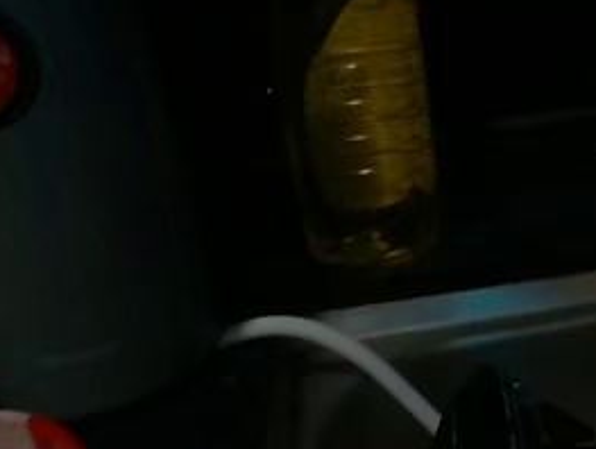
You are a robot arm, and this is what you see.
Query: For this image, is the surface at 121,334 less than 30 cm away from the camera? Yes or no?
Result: no
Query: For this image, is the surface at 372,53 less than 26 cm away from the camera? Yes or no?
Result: no
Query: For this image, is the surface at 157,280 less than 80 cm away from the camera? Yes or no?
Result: yes
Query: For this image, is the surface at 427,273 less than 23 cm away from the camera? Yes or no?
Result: no
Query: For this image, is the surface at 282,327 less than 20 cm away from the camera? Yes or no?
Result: no
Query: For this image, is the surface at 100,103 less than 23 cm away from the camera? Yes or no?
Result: no
